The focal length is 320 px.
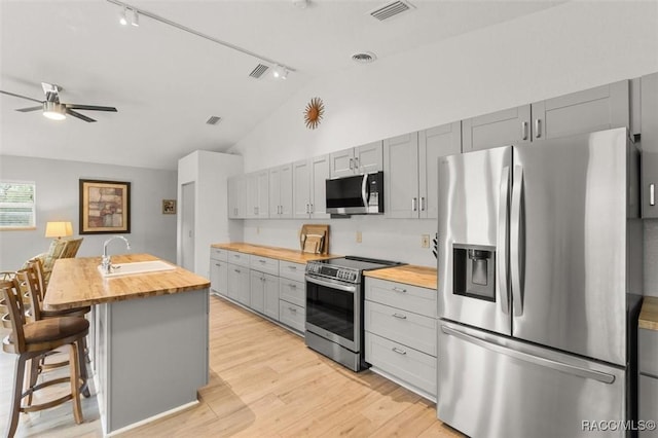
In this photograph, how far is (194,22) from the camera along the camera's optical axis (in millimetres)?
3229

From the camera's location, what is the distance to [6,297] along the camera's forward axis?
70.6 inches

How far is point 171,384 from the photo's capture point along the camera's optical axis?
7.39ft

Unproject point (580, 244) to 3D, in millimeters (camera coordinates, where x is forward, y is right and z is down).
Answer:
(1592, 1252, 125)

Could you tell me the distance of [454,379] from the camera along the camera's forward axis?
6.78 feet

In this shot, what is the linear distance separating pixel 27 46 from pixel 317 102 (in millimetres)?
3240

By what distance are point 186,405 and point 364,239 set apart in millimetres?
2349

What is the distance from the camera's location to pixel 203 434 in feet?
6.80

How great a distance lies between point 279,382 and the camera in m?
2.71

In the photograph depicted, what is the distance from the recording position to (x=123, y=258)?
12.3 ft

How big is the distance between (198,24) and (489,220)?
3329mm

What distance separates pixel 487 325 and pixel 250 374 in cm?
205

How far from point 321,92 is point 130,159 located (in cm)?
460

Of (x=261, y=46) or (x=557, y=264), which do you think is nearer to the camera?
(x=557, y=264)

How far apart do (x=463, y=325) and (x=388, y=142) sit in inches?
73.1

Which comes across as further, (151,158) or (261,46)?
(151,158)

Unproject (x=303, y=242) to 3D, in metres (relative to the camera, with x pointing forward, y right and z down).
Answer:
(4.56, -0.36, 0.33)

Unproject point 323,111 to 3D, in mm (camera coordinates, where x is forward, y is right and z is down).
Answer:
(4449, -79, -1495)

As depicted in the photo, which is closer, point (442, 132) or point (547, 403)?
point (547, 403)

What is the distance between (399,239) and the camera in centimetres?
340

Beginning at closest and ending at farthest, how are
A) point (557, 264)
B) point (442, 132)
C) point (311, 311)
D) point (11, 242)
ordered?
1. point (557, 264)
2. point (442, 132)
3. point (311, 311)
4. point (11, 242)

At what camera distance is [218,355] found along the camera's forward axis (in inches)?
128

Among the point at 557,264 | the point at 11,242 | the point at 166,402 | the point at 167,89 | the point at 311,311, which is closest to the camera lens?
the point at 557,264
